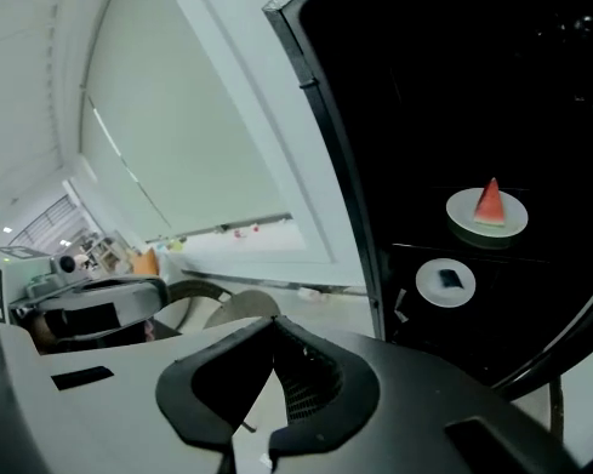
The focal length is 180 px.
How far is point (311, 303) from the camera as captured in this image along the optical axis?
1.089 m

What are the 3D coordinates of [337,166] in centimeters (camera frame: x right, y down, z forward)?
(5.5, -9.0, 22.8)

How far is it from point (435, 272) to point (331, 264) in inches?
20.76

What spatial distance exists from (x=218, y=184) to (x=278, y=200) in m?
0.427

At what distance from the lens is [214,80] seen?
0.642 metres

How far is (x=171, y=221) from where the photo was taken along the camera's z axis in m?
1.651

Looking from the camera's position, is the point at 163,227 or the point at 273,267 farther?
the point at 163,227

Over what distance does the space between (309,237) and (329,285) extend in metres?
0.378

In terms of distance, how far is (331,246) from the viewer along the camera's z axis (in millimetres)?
835

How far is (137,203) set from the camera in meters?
1.750

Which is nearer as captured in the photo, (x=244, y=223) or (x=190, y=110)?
(x=190, y=110)

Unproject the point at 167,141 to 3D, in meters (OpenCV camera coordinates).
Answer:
(-0.877, -0.666, 0.988)

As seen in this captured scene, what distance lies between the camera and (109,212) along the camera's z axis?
8.291 feet

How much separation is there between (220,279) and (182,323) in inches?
20.95

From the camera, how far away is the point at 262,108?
527 mm

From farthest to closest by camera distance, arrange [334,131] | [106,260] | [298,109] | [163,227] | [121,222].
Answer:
[106,260]
[121,222]
[163,227]
[298,109]
[334,131]

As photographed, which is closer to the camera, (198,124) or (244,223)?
(198,124)

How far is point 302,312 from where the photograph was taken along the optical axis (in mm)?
1072

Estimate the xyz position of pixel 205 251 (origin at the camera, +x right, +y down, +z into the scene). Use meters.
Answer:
(-0.742, 0.126, 1.388)

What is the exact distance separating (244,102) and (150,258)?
1.666 m

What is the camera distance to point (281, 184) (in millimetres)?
714

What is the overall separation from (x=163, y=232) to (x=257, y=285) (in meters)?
1.510

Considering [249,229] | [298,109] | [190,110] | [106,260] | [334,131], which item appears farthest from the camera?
[106,260]
